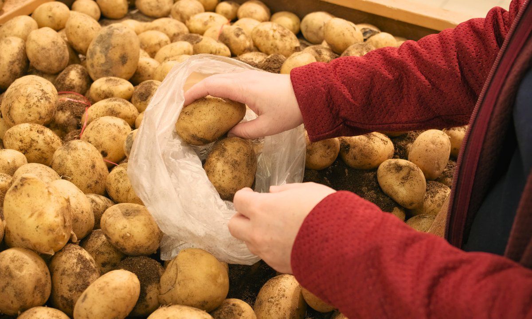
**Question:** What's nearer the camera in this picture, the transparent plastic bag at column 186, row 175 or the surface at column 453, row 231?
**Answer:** The surface at column 453, row 231

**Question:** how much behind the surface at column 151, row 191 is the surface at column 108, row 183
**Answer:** ~133 millimeters

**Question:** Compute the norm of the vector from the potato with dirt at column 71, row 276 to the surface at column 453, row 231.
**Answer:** ~450 millimeters

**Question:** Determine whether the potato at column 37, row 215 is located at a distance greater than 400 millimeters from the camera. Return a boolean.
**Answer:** True

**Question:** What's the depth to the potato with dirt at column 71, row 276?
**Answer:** ~833 millimeters

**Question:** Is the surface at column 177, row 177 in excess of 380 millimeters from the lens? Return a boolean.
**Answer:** True

